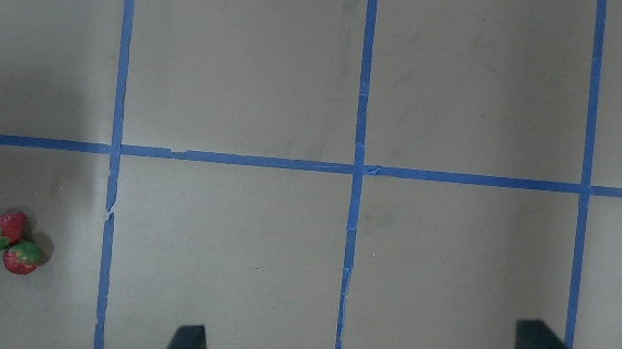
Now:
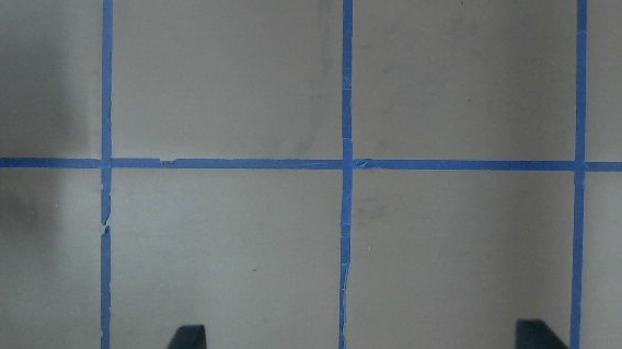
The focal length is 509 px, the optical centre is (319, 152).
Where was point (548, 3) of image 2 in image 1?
[567, 27]
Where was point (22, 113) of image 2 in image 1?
[33, 92]
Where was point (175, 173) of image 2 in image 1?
[185, 165]
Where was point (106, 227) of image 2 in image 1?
[110, 213]
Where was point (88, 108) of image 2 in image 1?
[101, 93]
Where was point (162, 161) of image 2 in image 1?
[173, 152]
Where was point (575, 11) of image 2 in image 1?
[592, 37]
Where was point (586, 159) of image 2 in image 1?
[591, 183]
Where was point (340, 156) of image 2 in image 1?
[351, 161]
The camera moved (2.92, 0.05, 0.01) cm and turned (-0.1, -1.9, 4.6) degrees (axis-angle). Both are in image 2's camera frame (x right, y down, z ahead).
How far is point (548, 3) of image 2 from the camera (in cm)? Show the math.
In image 1: (567, 27)
Lens distortion: small
Without the rotation = (567, 27) rotated by (0.1, 1.9, -4.6) degrees = (577, 3)
Disparity in x = 577 - 548 = 29 px
Pixels from centre = 577 - 319 = 258 px
Depth = (focal length · move right - pixels from centre · move ahead) / disparity = (509 · 2.92 - 258 · 0.01) / 29 = (1486.28 - 2.58) / 29 = 1483.7 / 29 = 51.2 cm
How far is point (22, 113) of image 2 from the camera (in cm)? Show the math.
In image 1: (33, 92)
Lens distortion: small
Without the rotation = (33, 92) rotated by (0.1, 1.9, -4.6) degrees = (51, 114)
Disparity in x = 51 - 22 = 29 px
Pixels from centre = 51 - 319 = -268 px
Depth = (focal length · move right - pixels from centre · move ahead) / disparity = (509 · 2.92 - (-268) · 0.01) / 29 = (1486.28 - (-2.68)) / 29 = 1488.96 / 29 = 51.3 cm
